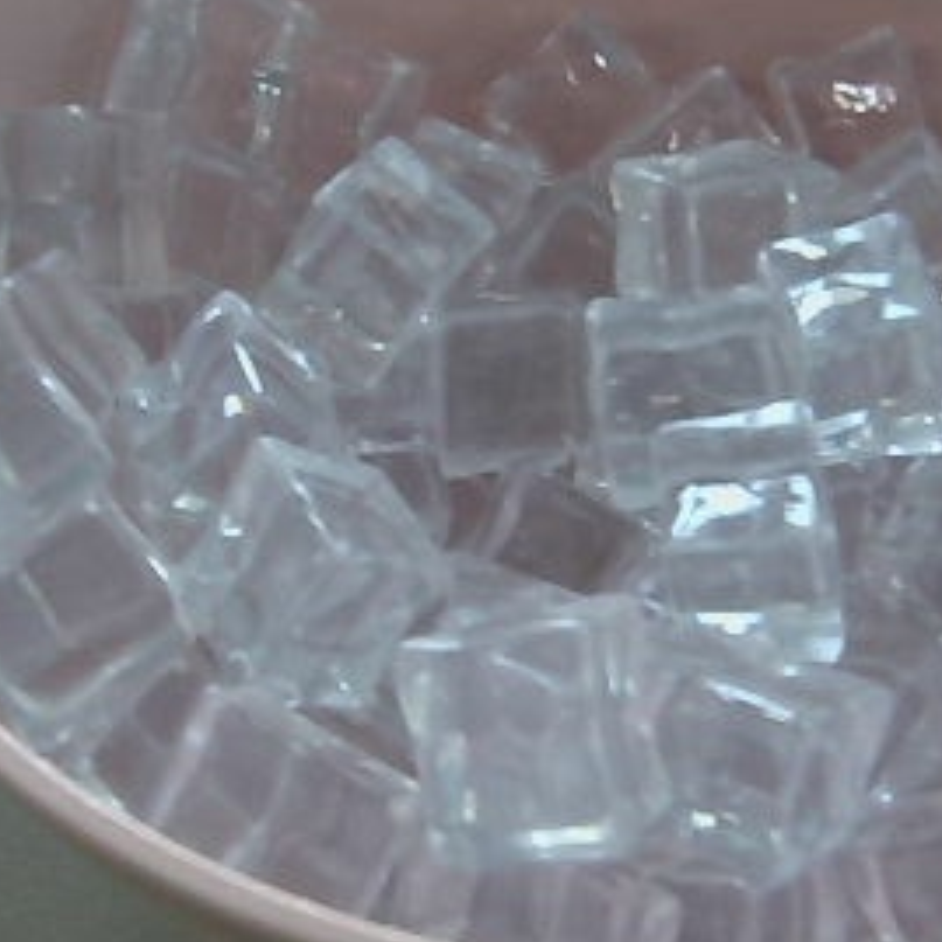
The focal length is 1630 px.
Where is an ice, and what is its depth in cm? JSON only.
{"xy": [313, 572], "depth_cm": 18.5}
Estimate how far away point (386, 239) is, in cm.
21.9
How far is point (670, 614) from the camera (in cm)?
18.3
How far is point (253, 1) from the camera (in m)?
0.23
